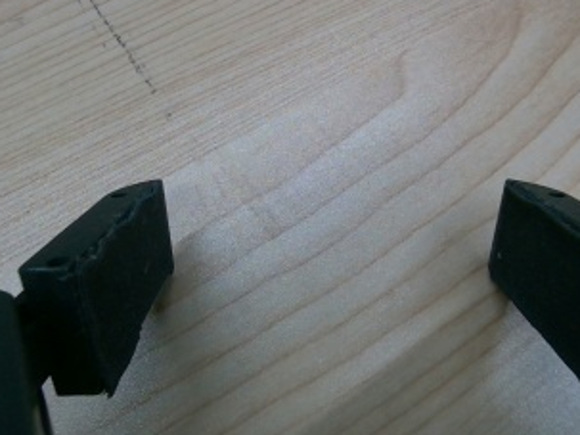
Question: So how far away from us is the spot at pixel <286, 286> in this picture? Tell me briefly.
Answer: Roughly 10.2 centimetres.

Question: Please tell me the depth of the spot at pixel <422, 305> as seen from the camera. Tell me briefly.
Answer: 10.0 centimetres from the camera.

Question: Let me know the depth of the spot at pixel <152, 25>. Tell me briefly.
Answer: The depth is 13.6 centimetres.

Question: How far is the spot at pixel <422, 305> located from the spot at pixel <152, 25>? Tell me briefly.
Answer: Roughly 11.9 centimetres.

Question: What's the straight distance from the spot at pixel <334, 154> over to the spot at pixel <152, 326>? Tell me briefly.
Answer: Around 6.5 centimetres.

